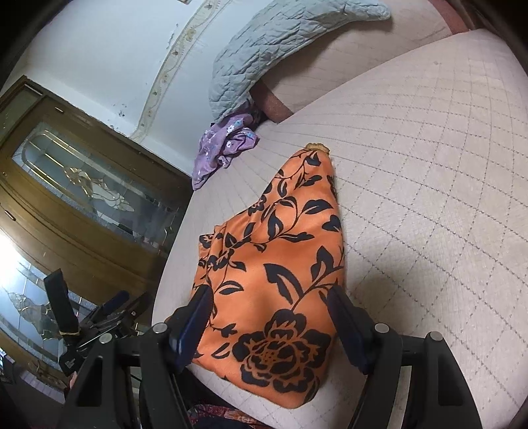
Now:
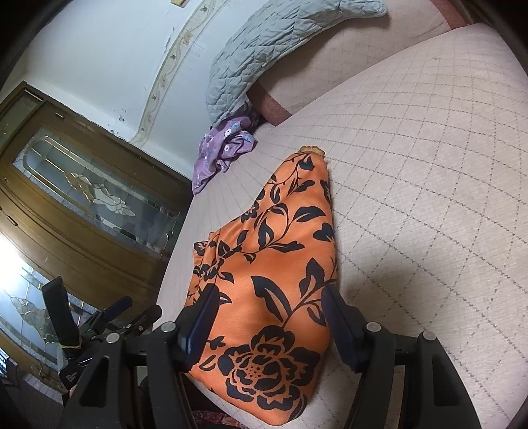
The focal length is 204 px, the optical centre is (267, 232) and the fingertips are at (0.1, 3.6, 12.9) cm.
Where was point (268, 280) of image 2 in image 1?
[280, 266]
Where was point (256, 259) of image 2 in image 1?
[267, 249]
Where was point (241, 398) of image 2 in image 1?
[257, 383]
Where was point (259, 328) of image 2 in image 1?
[271, 313]
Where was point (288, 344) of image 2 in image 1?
[301, 327]
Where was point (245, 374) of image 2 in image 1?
[259, 359]
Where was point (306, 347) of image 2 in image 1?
[317, 330]
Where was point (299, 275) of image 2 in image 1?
[310, 261]
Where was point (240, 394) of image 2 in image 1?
[255, 380]
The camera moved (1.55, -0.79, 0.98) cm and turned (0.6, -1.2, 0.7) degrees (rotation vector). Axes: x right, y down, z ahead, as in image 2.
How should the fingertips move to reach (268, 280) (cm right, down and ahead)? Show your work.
In image 1: (280, 266)
Lens distortion: small
Without the rotation = (280, 266) rotated by (-0.6, 1.2, -0.7) degrees = (285, 268)
Parallax in x = 285 - 268 = 17 px
Pixels from centre = 285 - 267 = 18 px
Depth = (focal length × move right - pixels from centre × move ahead) / parallax = (204 × 1.55 - 18 × 0.98) / 17 = (316.2 - 17.64) / 17 = 298.56 / 17 = 17.6 cm
Right of the camera = (x - centre x) × depth / focal length = (268 - 267) × 17.6 / 204 = 0.1 cm
Down from the camera = (y - centre y) × depth / focal length = (280 - 232) × 17.6 / 204 = 4.1 cm
From the fingertips = (right, down, depth) - fingertips = (0.1, 4.1, 17.6) - (0.1, 3.6, 12.9) = (0.0, 0.5, 4.7) cm
Between the fingers? no
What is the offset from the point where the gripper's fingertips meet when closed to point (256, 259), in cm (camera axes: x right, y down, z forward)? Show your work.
In image 1: (267, 249)
Lens distortion: small
Without the rotation = (267, 249) rotated by (-0.6, 1.2, -0.7) degrees = (271, 251)
Parallax in x = 271 - 256 = 15 px
Pixels from centre = 271 - 267 = 4 px
Depth = (focal length × move right - pixels from centre × move ahead) / parallax = (204 × 1.55 - 4 × 0.98) / 15 = (316.2 - 3.92) / 15 = 312.28 / 15 = 20.8 cm
Right of the camera = (x - centre x) × depth / focal length = (256 - 267) × 20.8 / 204 = -1.1 cm
Down from the camera = (y - centre y) × depth / focal length = (259 - 232) × 20.8 / 204 = 2.8 cm
From the fingertips = (right, down, depth) - fingertips = (-1.1, 2.8, 20.8) - (0.1, 3.6, 12.9) = (-1.2, -0.8, 7.9) cm
Between the fingers? no
